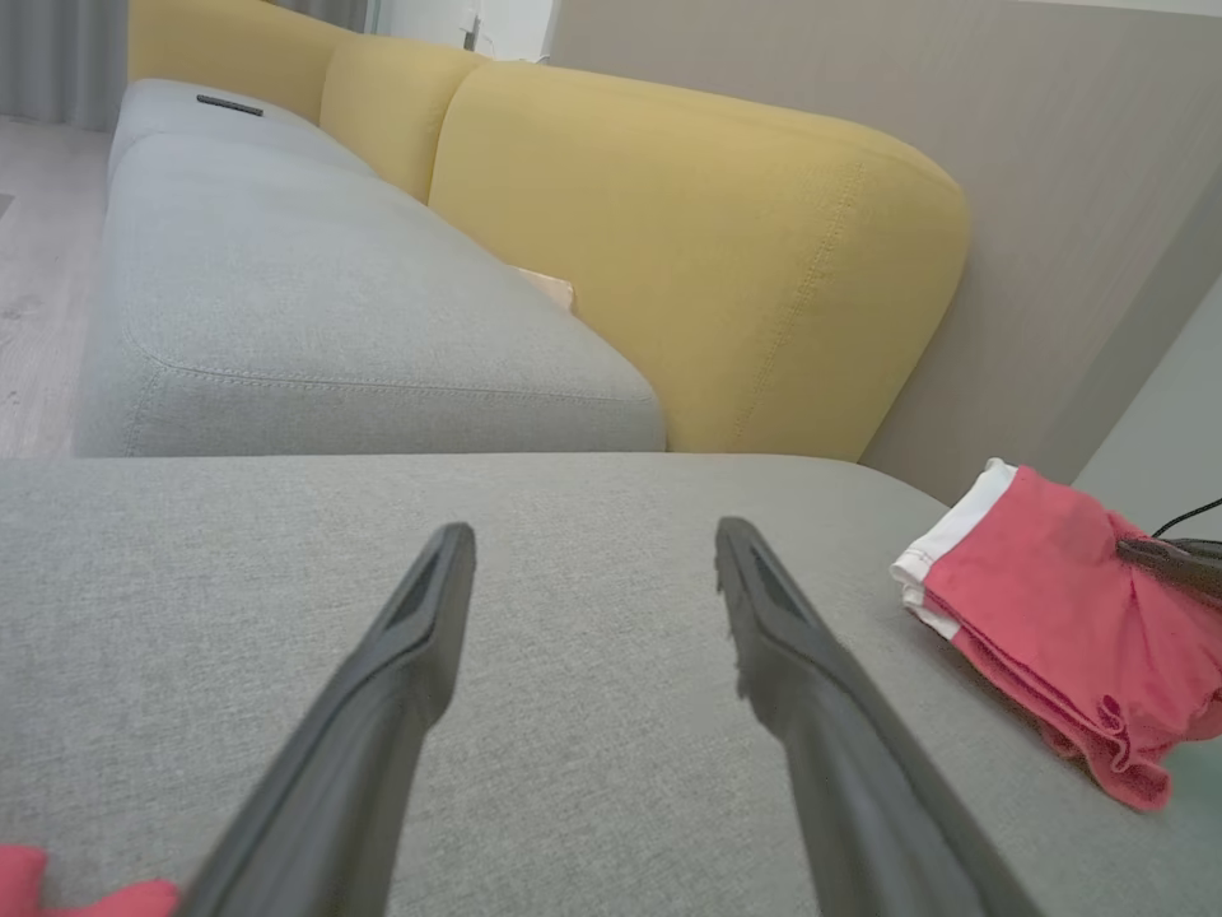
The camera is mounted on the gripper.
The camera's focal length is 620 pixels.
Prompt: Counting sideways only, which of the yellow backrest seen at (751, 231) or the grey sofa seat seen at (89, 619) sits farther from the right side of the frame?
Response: The grey sofa seat.

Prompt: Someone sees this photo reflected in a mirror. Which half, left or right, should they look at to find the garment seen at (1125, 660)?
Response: Left.

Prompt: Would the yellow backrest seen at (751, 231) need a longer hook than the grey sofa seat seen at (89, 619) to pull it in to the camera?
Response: Yes.

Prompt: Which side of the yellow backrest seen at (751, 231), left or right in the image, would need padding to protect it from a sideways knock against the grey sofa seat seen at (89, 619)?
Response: Left.

